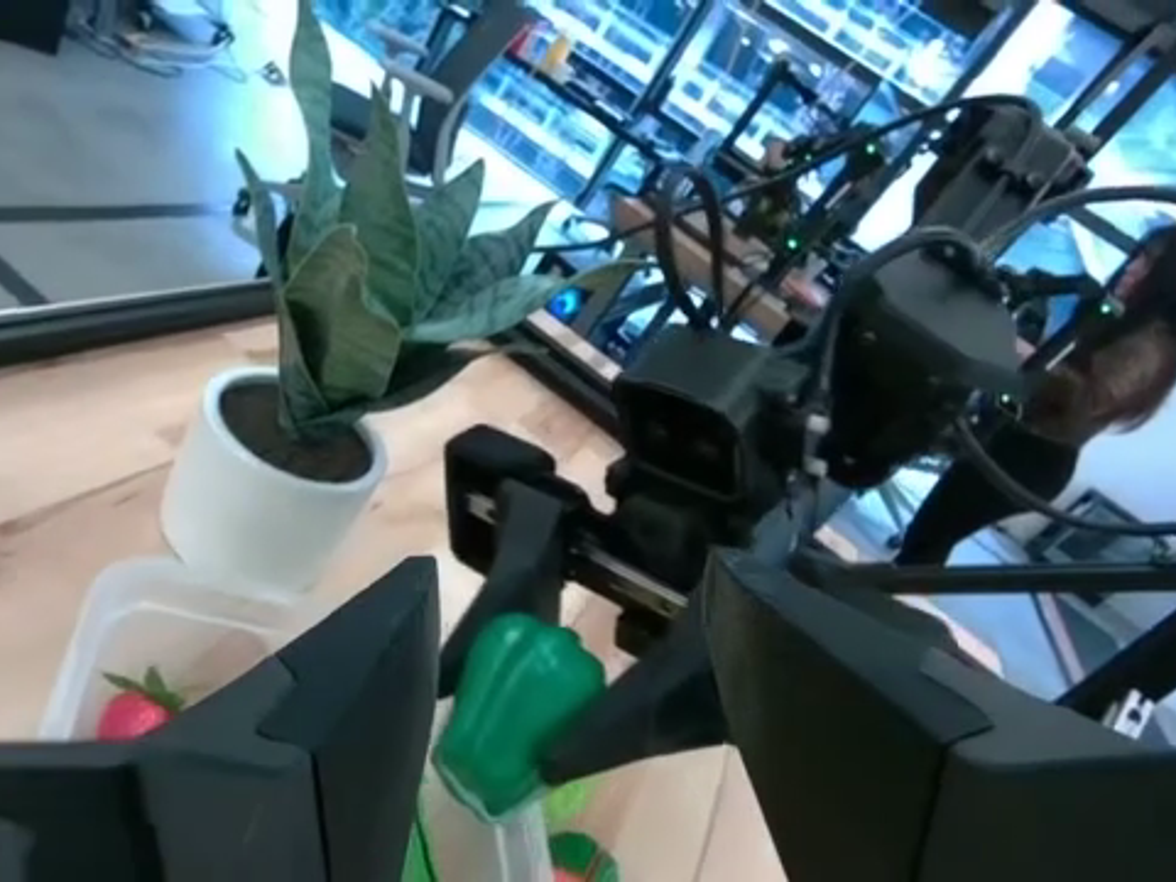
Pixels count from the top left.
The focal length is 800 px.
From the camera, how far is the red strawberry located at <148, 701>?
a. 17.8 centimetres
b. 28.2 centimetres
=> b
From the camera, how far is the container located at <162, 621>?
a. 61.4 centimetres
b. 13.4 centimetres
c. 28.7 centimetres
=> c
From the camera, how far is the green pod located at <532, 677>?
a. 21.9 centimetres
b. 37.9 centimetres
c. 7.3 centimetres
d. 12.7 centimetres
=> a
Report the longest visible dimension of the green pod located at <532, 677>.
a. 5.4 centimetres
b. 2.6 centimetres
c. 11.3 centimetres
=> a
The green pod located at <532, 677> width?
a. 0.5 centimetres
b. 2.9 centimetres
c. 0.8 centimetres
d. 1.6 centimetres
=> b
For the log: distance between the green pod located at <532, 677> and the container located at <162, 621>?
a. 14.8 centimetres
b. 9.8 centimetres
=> a
